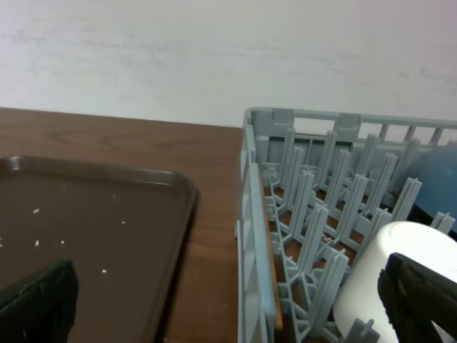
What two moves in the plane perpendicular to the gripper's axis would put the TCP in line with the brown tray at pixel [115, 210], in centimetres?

left: 13.2, then down: 12.8

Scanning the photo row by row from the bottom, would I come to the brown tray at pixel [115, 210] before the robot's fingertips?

no

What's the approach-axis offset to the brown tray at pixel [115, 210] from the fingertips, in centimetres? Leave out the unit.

24.7

